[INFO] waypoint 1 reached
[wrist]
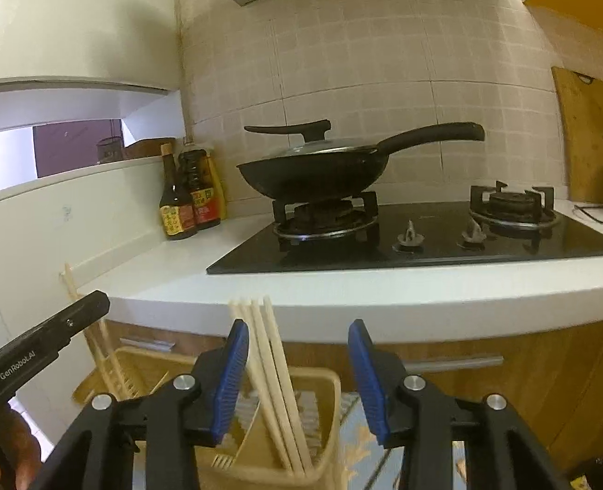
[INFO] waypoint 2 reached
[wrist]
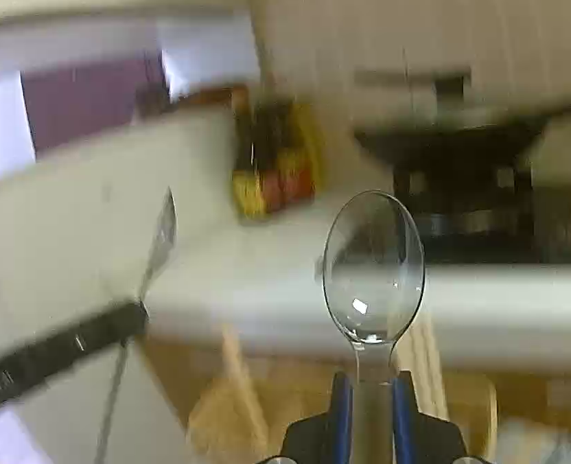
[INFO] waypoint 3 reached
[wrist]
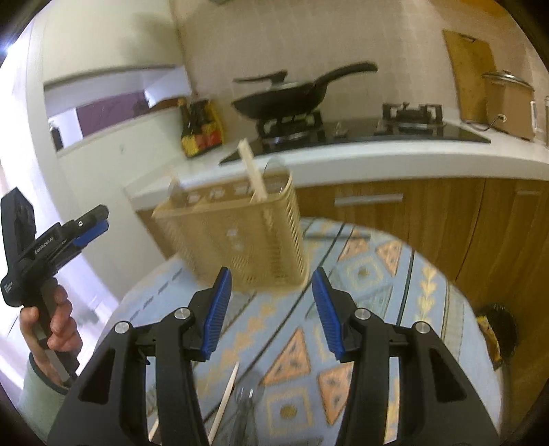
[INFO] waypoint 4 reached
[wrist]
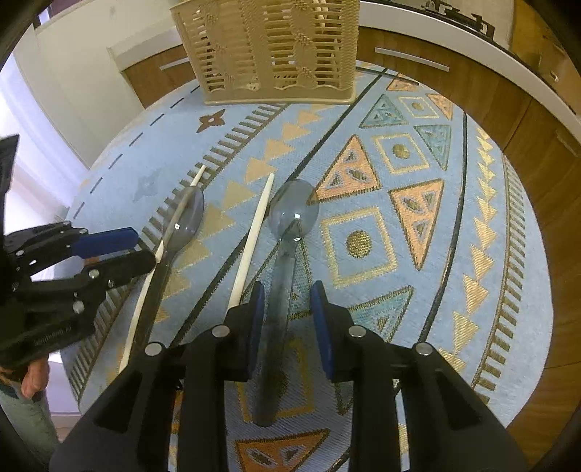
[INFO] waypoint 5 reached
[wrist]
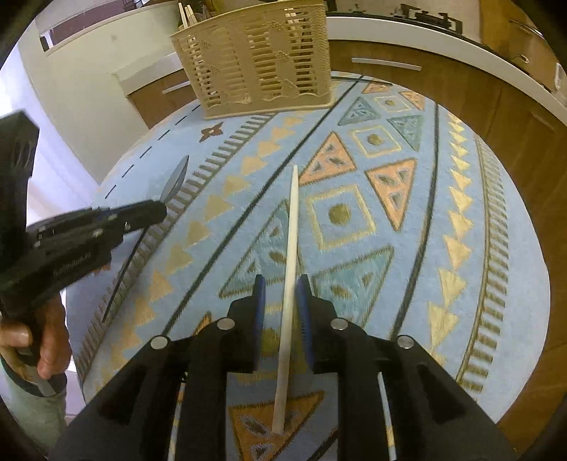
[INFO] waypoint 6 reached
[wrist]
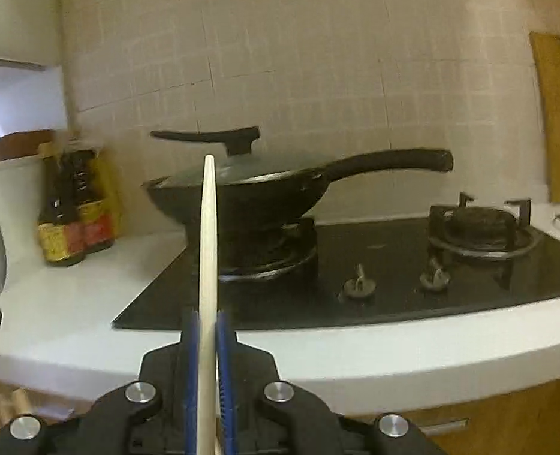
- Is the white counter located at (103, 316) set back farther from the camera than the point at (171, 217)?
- No
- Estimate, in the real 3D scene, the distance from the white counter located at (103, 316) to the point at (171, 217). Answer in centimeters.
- 18.6 centimetres
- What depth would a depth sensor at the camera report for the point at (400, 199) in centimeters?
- 86.5 centimetres
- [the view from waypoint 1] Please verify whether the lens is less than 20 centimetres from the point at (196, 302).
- No
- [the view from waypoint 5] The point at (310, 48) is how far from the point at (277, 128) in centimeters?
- 10.5 centimetres
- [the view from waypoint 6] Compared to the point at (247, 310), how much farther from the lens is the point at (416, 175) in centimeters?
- 39.9 centimetres
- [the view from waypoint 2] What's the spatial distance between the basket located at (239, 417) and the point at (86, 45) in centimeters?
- 89.7 centimetres
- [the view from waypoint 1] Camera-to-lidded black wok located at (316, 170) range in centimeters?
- 45.7 centimetres
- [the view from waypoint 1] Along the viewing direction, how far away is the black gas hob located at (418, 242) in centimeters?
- 37.9 centimetres
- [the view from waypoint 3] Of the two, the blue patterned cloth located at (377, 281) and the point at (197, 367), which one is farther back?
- The blue patterned cloth located at (377, 281)
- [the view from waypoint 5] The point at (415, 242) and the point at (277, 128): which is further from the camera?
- The point at (277, 128)
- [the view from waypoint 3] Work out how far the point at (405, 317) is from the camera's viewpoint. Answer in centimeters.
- 19.4 centimetres
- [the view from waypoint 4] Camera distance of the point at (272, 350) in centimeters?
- 11.7 centimetres
